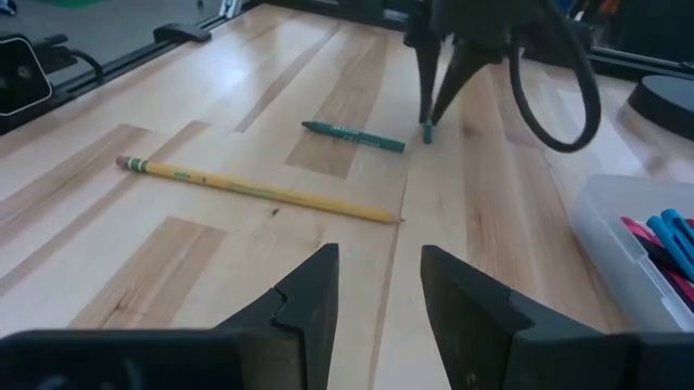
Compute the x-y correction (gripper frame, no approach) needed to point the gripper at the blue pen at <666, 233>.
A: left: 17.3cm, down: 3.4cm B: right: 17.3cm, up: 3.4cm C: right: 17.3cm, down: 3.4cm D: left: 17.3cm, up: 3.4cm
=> C
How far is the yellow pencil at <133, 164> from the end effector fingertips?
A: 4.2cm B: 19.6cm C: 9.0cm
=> B
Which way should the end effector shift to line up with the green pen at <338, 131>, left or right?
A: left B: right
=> A
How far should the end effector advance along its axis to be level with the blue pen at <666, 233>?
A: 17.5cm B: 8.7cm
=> B
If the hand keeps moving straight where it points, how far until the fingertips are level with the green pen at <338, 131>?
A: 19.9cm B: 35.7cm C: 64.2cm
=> A
